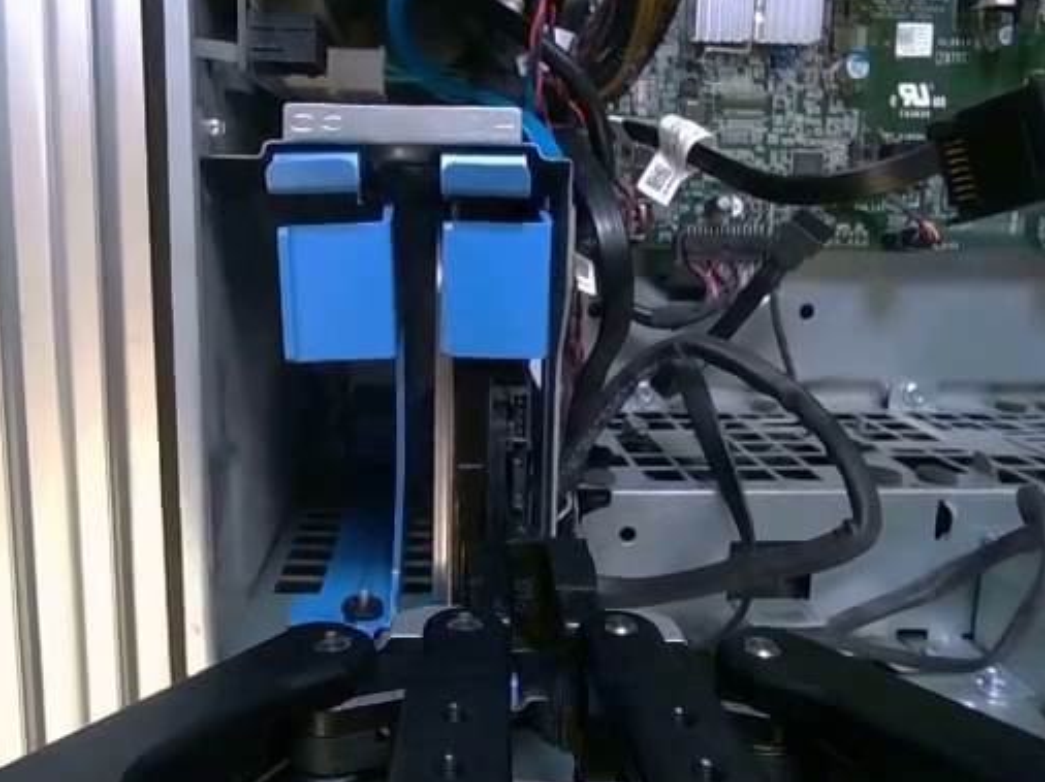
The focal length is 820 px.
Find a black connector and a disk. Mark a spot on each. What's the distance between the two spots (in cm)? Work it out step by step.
Black connector: at (1004, 147), depth ≈ 9.9 cm
Disk: at (494, 283), depth ≈ 15.5 cm
Offset across the image ≈ 6.2 cm
Depth offset = 15.5 - 9.9 = 5.6 cm
Total distance = √(offset across the image² + depth offset²) = √(6.2² + 5.6²) = 8.4 cm
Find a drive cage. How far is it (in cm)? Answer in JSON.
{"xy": [405, 126], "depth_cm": 15.0}
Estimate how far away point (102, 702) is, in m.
0.33
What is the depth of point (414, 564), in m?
0.20
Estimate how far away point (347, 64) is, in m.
0.20
